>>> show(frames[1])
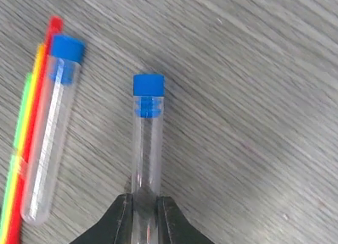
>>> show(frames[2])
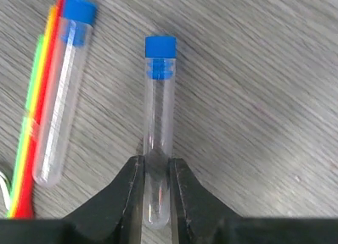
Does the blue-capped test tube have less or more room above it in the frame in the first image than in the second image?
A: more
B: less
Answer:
A
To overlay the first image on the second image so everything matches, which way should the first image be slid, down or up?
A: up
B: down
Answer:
A
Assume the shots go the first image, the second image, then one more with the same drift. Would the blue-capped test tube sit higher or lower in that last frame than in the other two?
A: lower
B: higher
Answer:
B
